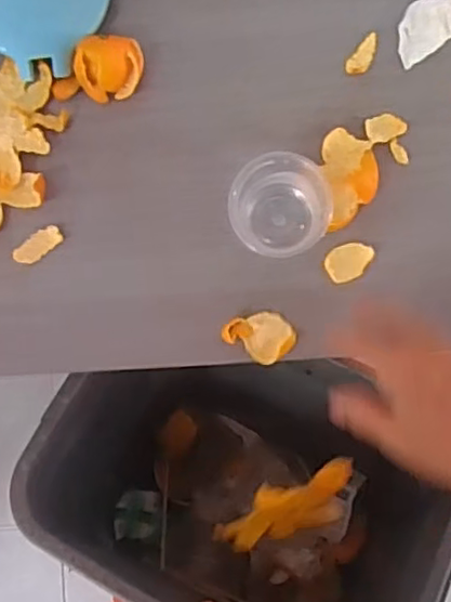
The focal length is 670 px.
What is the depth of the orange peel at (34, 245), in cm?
57.3
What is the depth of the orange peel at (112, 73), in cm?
55.3
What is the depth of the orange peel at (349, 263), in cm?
55.5
